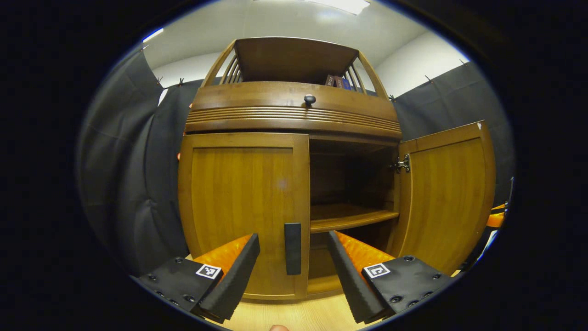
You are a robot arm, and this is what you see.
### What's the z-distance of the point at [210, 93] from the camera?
~27.4cm

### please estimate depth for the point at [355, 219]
~32.0cm

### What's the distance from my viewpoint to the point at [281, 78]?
~70.6cm

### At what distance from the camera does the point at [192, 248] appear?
~22.5cm

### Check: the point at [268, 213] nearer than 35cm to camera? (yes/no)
yes

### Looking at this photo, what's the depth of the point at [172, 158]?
~68.7cm

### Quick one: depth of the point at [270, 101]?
~28.5cm

